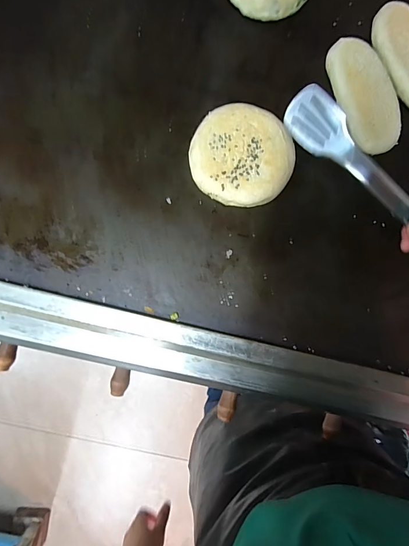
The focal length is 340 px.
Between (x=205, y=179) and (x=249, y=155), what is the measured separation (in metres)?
0.058

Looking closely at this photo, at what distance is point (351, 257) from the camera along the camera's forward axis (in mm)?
409

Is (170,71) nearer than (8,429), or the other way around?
(170,71)

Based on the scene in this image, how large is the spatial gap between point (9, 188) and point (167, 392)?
3.530 feet

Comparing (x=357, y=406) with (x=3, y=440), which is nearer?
(x=357, y=406)

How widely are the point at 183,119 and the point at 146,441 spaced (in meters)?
1.259

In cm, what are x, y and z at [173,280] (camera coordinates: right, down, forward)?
(-3.5, 0.7, 39.8)

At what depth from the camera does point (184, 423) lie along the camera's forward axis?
4.282ft

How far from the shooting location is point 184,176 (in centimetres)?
40.1

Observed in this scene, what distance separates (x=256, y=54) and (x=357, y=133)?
164mm

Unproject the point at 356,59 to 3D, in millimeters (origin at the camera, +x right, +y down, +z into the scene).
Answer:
(188, -263, 386)

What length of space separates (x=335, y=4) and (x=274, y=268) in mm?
365

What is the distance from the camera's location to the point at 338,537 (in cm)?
24.9

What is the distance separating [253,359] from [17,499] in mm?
1403

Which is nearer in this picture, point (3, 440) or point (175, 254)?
point (175, 254)

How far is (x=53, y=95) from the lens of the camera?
398 millimetres

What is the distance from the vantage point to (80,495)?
4.447 ft

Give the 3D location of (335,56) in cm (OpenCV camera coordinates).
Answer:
(16.6, -27.3, 39.5)

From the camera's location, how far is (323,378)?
1.308 ft

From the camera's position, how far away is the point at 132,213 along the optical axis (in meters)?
0.399

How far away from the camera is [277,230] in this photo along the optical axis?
0.405 meters
